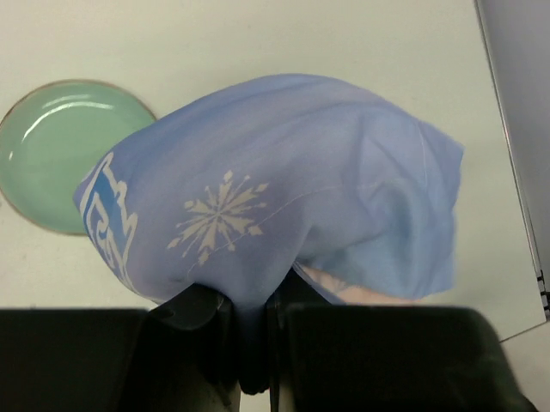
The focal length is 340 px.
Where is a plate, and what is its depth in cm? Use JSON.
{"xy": [60, 129], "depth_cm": 43.9}
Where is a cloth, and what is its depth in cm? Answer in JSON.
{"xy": [279, 172], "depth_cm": 11.6}
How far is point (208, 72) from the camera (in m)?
0.495
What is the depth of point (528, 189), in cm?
64.9
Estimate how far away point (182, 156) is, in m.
0.123
